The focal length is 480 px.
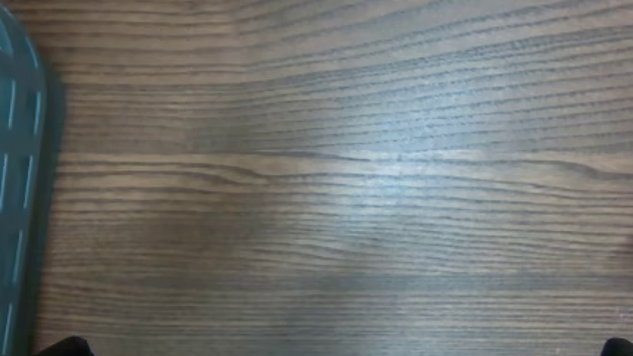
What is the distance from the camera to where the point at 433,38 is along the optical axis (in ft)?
0.923

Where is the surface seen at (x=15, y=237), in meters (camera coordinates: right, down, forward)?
(-0.142, 0.028, 0.229)

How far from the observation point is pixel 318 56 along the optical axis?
0.926 ft

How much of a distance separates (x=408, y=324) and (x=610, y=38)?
20.9 cm

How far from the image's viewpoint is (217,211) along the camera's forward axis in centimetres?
28.2

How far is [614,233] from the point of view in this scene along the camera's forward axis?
0.278 metres

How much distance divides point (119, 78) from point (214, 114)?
58 millimetres

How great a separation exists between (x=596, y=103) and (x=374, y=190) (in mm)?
143

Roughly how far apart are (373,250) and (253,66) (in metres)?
0.128

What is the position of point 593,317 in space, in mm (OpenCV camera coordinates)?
(168, 84, 277)

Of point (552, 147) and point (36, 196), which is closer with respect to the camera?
point (36, 196)

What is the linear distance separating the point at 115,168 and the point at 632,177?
1.007ft

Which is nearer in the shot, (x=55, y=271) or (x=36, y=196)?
(x=36, y=196)

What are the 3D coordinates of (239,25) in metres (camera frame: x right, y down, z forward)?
(-0.045, -0.088, 0.283)

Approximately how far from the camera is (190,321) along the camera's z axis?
281 millimetres

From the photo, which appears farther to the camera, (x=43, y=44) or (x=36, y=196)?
(x=43, y=44)

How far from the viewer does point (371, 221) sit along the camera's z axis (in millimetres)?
280

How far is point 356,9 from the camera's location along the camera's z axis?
11.11 inches

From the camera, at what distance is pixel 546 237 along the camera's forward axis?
0.278 m

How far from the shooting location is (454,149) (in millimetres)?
280

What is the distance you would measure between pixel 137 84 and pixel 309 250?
139 millimetres
